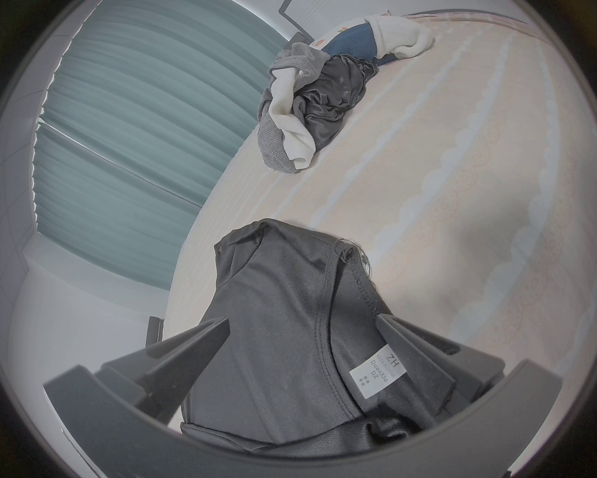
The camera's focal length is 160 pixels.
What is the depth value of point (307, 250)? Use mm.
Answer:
147
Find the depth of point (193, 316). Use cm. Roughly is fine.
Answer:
39
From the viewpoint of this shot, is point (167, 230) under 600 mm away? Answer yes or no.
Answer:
No.
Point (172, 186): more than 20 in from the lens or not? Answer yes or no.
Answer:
Yes.
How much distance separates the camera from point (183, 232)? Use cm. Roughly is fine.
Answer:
159
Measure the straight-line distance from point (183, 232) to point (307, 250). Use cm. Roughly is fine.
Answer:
194
